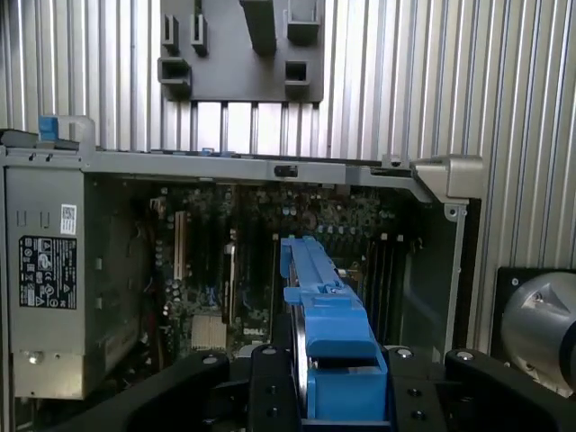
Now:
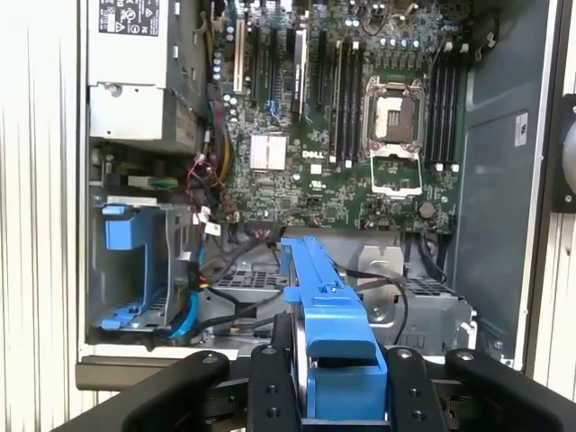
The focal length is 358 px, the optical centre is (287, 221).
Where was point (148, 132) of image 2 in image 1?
[69, 394]
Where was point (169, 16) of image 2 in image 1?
[86, 287]
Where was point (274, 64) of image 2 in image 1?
[214, 247]
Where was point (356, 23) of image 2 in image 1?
[294, 212]
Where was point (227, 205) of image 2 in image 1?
hidden
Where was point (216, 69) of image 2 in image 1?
[158, 256]
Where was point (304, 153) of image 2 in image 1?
[245, 330]
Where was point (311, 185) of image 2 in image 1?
hidden
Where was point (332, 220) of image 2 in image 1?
hidden
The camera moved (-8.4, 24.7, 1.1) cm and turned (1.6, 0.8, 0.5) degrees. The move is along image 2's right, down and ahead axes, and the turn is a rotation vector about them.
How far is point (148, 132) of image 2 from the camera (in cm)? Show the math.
In image 1: (69, 394)
Lens distortion: small
With the camera's turn undone = (69, 394) rotated by (-1.6, -0.8, -0.5) degrees = (61, 410)
Disparity in y = 410 - 132 = 278 px
Pixels from centre = 410 - 221 = 189 px
Depth = (focal length * move down - pixels from centre * move ahead) / disparity = (358 * 24.7 - 189 * 1.1) / 278 = (8842.6 - 207.9) / 278 = 8634.7 / 278 = 31.1 cm
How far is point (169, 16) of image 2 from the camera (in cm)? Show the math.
In image 1: (86, 287)
Lens distortion: small
With the camera's turn undone = (86, 287) rotated by (-1.6, -0.8, -0.5) degrees = (79, 300)
Disparity in y = 300 - 16 = 284 px
Pixels from centre = 300 - 221 = 79 px
Depth = (focal length * move down - pixels from centre * move ahead) / disparity = (358 * 24.7 - 79 * 1.1) / 284 = (8842.6 - 86.9) / 284 = 8755.7 / 284 = 30.8 cm
